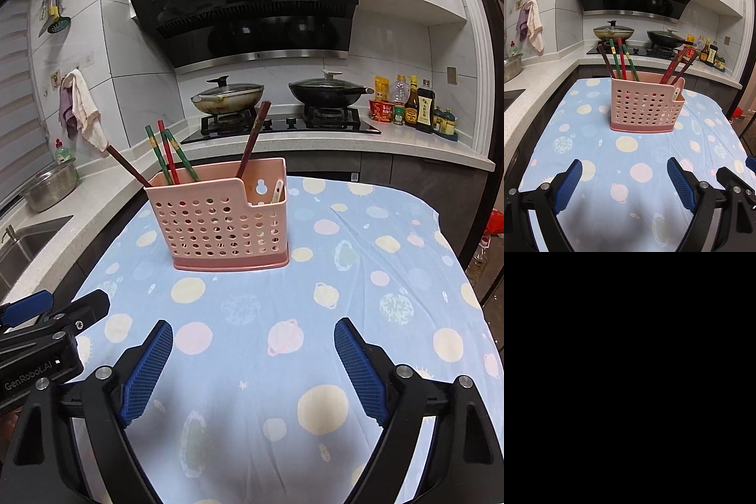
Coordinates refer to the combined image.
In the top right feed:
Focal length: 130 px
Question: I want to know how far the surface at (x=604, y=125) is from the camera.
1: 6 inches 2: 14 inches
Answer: 2

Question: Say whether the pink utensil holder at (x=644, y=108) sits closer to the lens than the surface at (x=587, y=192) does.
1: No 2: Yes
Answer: 1

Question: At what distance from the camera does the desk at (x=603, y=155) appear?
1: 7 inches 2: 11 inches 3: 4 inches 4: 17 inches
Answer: 2

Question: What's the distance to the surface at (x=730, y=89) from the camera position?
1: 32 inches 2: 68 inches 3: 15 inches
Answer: 1

